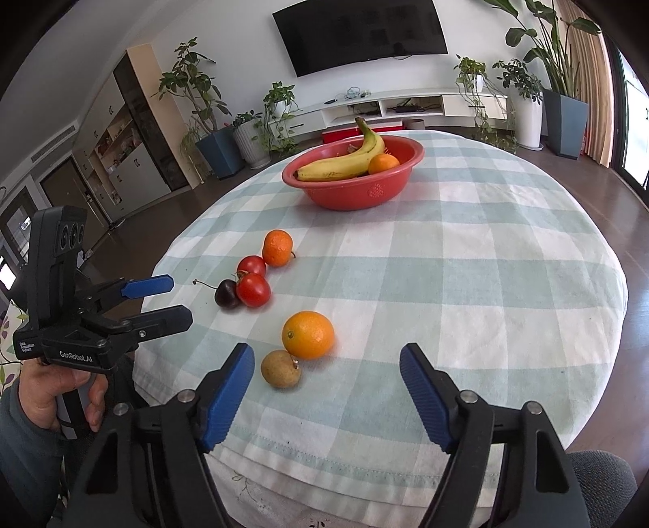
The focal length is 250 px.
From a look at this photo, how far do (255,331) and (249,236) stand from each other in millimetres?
172

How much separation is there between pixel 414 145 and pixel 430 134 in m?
0.26

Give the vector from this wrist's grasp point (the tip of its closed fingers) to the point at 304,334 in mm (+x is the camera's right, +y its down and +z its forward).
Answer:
(-15, -2, 33)

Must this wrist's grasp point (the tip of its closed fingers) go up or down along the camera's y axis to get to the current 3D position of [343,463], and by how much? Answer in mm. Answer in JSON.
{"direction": "down", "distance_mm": 71}

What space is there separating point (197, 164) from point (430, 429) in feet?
10.91

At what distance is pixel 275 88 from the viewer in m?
1.69

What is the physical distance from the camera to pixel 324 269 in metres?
0.25

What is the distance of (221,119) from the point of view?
80.96 inches

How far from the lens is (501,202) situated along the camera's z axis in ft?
0.78

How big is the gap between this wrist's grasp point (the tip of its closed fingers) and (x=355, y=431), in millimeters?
59

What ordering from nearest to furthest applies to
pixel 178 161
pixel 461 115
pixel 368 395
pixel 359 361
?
pixel 368 395 → pixel 359 361 → pixel 461 115 → pixel 178 161

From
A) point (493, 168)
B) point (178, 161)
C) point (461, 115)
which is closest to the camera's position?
point (493, 168)

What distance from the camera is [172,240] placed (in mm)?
1815

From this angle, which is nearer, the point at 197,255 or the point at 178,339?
the point at 178,339

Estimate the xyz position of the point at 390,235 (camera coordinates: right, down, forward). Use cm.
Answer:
(6.9, -4.9, 25.2)

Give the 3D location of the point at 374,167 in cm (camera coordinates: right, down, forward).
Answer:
(5.7, -13.1, 26.2)

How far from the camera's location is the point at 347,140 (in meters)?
0.37

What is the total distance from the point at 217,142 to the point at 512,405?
105.92 inches

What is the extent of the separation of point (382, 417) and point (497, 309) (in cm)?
11.9

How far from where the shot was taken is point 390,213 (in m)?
0.28

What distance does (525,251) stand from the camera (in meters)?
0.18

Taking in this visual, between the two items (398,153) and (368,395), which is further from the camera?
(398,153)

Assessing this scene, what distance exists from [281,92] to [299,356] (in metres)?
2.32

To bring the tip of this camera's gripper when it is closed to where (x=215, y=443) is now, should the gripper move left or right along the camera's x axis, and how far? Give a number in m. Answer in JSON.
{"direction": "left", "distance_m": 0.036}

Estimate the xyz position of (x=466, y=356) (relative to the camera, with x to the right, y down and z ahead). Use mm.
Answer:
(96, 51, 145)

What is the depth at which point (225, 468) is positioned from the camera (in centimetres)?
12.7
